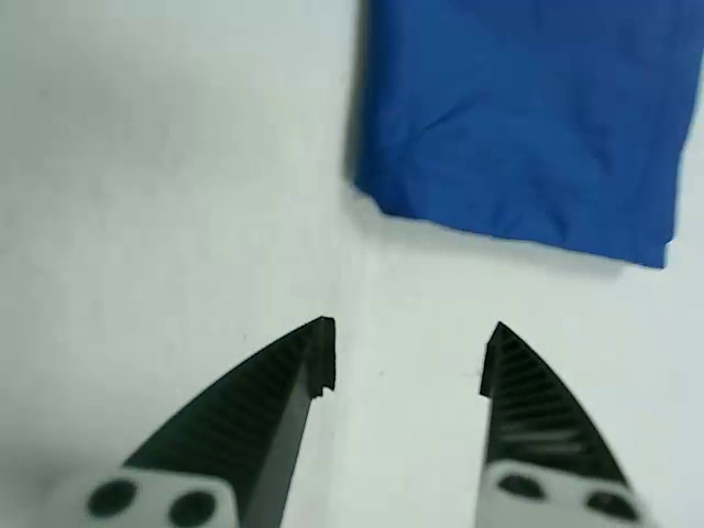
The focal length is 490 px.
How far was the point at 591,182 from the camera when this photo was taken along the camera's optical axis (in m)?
0.264

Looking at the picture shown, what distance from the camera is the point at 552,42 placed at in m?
0.253

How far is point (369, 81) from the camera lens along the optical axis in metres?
0.249

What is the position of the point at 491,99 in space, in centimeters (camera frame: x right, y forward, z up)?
(6.3, 24.6, 8.2)

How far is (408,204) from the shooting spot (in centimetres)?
23.5

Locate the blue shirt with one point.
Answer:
(518, 121)

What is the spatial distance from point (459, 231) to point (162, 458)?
0.211 metres

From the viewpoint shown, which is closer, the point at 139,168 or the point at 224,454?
the point at 224,454

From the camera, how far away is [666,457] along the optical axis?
295 mm

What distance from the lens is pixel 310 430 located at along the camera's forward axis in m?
0.275

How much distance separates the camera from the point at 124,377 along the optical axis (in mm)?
263

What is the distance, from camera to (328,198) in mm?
261

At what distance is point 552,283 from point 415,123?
0.118 metres

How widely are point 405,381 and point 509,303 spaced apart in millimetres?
73

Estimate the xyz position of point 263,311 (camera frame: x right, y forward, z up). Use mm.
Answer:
(-53, 265, -25)

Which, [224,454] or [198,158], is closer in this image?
[224,454]

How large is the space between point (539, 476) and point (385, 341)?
0.197 metres
